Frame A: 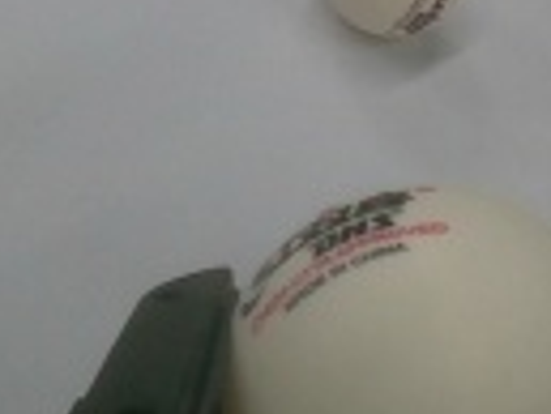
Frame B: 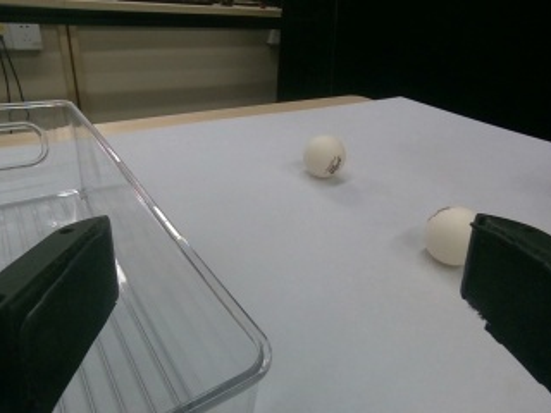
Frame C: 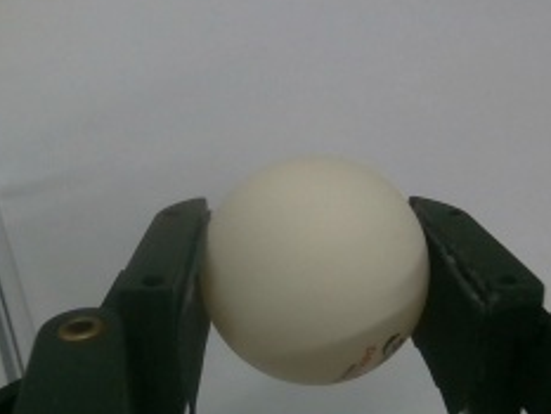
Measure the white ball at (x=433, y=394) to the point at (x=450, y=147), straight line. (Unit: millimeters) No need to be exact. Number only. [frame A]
187
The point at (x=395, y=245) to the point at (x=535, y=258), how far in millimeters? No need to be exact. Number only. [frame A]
12
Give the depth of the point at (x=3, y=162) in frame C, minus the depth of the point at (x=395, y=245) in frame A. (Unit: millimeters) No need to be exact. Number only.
138
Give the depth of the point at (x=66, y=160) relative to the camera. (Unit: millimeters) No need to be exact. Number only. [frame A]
226
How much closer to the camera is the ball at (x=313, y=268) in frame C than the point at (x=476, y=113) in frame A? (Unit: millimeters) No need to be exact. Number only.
187
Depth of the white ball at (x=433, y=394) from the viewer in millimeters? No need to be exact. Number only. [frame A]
67
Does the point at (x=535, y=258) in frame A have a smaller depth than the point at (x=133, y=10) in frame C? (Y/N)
Y
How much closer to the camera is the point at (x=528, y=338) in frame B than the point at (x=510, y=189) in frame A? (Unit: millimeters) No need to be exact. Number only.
171
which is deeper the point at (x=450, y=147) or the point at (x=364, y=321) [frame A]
point at (x=450, y=147)
